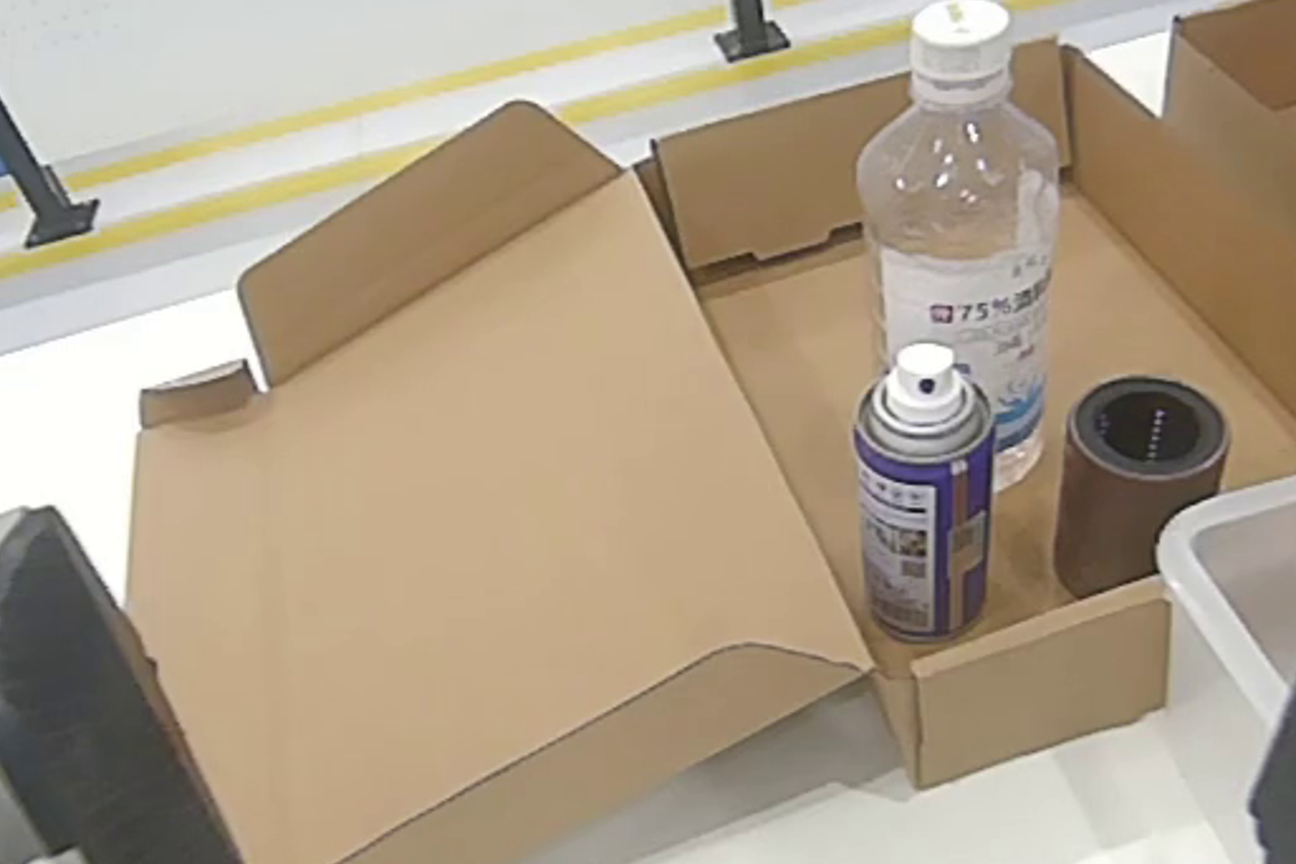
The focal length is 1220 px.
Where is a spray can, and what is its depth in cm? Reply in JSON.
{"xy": [923, 433], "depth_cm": 36.8}
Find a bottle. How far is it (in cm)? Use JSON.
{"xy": [958, 183], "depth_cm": 37.9}
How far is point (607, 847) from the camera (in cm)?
40.0
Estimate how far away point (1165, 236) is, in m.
0.537
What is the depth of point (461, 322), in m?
0.544
